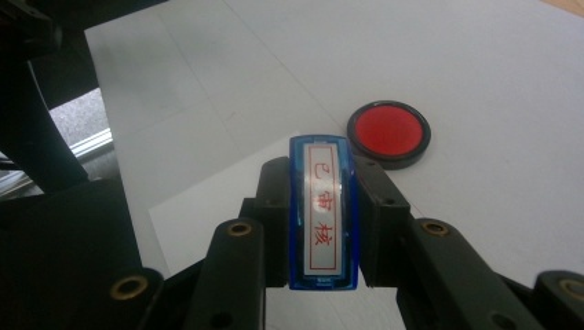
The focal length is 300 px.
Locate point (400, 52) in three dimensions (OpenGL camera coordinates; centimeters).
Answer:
(12.0, 12.3, -32.9)

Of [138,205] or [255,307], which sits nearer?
[255,307]

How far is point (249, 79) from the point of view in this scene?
334 mm

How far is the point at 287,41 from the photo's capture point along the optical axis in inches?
14.37

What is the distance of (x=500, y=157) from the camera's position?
0.240m

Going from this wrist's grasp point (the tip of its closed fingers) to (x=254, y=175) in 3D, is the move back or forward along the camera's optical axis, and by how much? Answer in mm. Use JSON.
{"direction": "forward", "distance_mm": 149}

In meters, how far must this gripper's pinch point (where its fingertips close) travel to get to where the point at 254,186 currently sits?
0.149

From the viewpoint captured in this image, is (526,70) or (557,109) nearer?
(557,109)

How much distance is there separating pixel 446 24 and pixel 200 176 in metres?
0.327

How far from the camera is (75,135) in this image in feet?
4.260

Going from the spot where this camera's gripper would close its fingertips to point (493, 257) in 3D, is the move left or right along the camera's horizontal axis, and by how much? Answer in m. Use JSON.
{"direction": "right", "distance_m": 0.126}

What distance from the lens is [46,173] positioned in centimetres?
43.9

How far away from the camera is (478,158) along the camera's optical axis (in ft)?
0.796

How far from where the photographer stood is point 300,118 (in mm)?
292

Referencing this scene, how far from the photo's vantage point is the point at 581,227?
0.665ft

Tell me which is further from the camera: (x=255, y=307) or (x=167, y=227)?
(x=167, y=227)

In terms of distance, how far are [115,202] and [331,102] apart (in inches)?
8.89

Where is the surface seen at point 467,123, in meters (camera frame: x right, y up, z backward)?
(0.156, 0.037, -0.264)

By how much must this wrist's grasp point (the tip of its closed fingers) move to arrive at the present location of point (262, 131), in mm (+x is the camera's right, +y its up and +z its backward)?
(-37, 39, -176)

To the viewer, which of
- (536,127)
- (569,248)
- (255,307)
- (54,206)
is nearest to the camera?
(255,307)

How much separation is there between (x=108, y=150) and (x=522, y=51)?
136.5 cm

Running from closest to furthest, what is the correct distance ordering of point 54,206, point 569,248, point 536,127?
point 569,248 < point 536,127 < point 54,206

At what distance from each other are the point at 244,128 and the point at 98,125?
1310 mm

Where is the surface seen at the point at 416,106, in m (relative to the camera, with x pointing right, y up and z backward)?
(0.119, 0.055, -0.283)

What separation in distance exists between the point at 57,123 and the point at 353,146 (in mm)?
1581

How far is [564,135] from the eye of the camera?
244 millimetres

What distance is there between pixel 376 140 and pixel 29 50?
0.367 m
